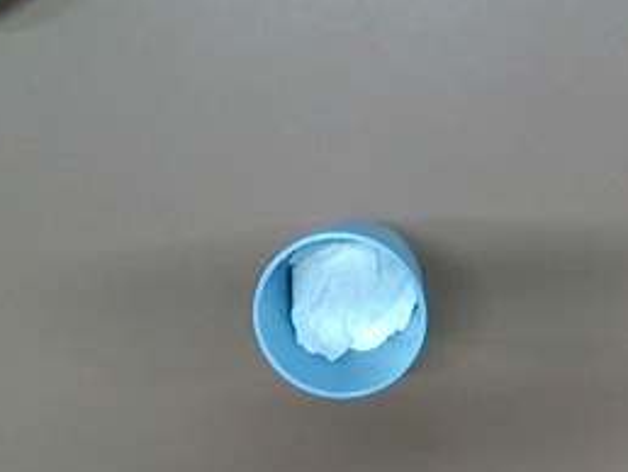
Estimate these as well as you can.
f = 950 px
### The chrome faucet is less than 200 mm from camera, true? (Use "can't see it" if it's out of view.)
can't see it

### Give the pixel coordinates of the cup. (Use "can't see it" if it's out of view.)
(339, 312)

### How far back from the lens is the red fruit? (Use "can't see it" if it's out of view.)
can't see it

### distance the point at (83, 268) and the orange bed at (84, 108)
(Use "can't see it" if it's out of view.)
can't see it

### Compute the depth of the point at (288, 407) in camera coordinates.
Maybe 556 mm.

